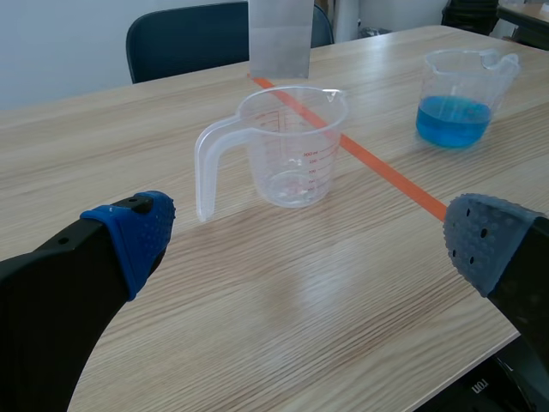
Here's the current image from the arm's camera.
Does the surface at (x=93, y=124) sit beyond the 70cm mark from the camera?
no
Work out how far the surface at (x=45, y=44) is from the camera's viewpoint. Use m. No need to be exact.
Around 0.82m.
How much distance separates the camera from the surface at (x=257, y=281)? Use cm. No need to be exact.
Maybe 26cm.
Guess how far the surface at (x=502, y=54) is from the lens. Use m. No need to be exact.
That's 0.64m.
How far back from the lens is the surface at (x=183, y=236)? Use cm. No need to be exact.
The camera is 30cm from the surface at (x=183, y=236).
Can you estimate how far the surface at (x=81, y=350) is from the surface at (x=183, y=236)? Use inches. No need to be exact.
Approximately 9in.
